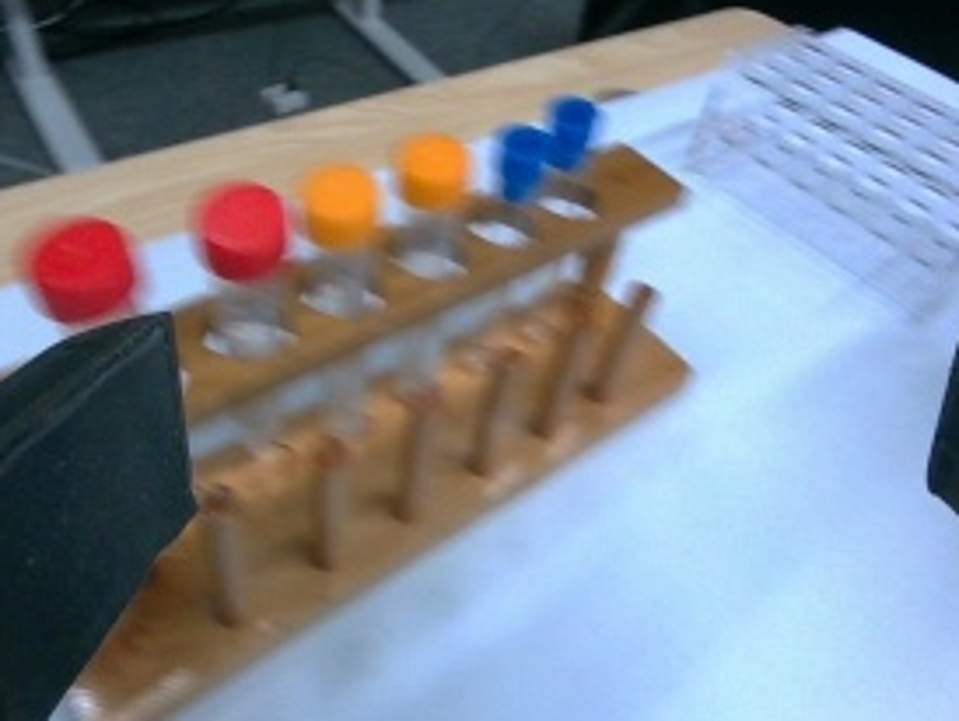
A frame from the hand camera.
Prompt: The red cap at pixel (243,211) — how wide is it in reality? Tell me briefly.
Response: To fit around the red cap at pixel (243,211), the fingers should spread 1.8 cm.

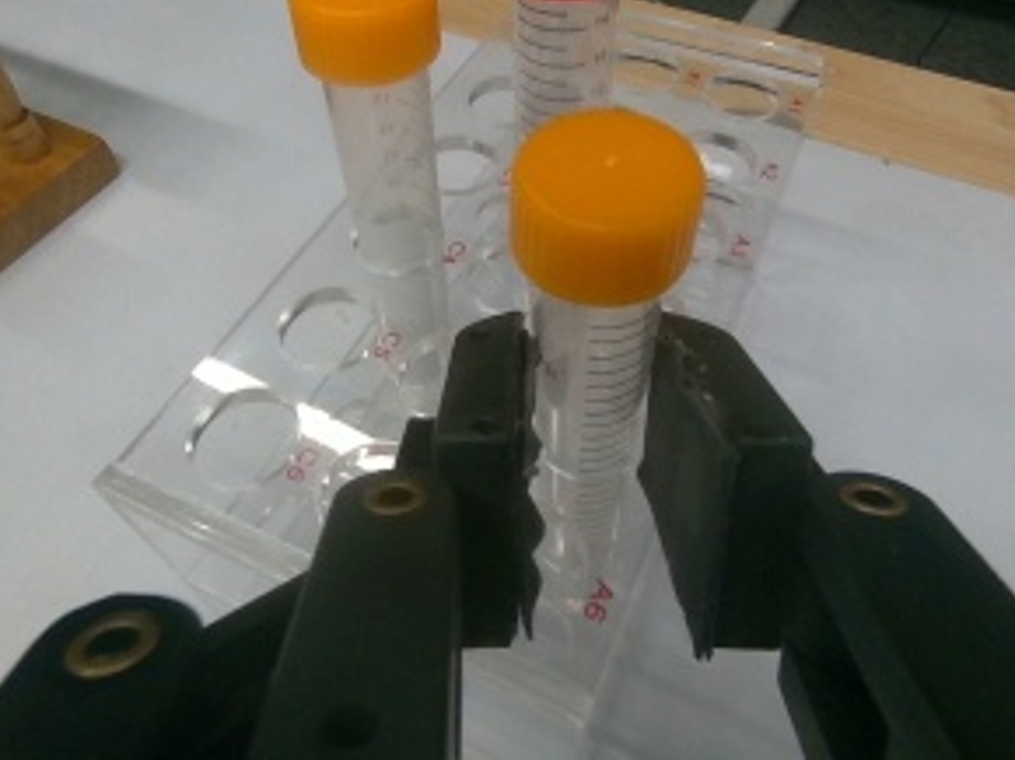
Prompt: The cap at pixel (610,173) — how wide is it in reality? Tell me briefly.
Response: To fit around the cap at pixel (610,173), the fingers should spread 1.6 cm.

